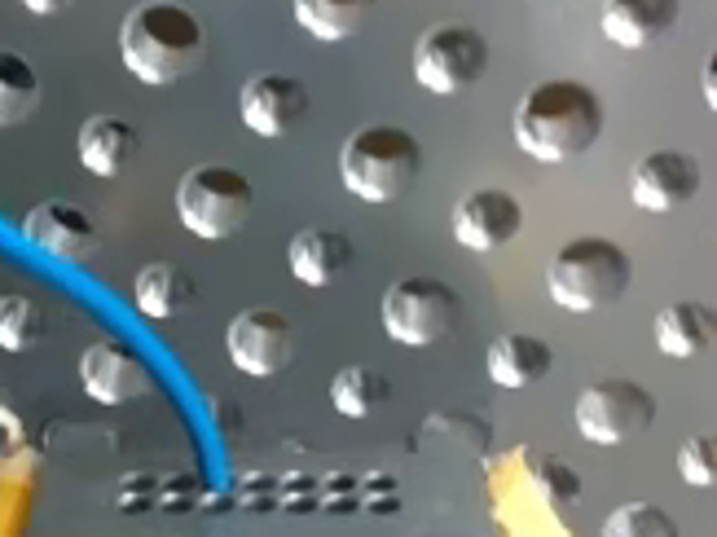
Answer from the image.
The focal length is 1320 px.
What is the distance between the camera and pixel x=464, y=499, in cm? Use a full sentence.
In this image, the depth of pixel x=464, y=499 is roughly 11.9 centimeters.
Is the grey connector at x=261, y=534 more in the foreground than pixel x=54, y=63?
yes
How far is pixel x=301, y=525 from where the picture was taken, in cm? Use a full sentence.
The z-distance from the camera to pixel x=301, y=525 is 11.4 centimeters.
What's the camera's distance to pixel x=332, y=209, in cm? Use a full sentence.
The distance between the lens and pixel x=332, y=209 is 15.7 centimeters.
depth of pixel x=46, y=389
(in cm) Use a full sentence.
Pixel x=46, y=389 sits 17.0 centimeters from the camera.
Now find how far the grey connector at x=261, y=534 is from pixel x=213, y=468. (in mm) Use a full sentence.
In the real scene, pixel x=213, y=468 and the grey connector at x=261, y=534 are separated by 9 millimeters, point to point.
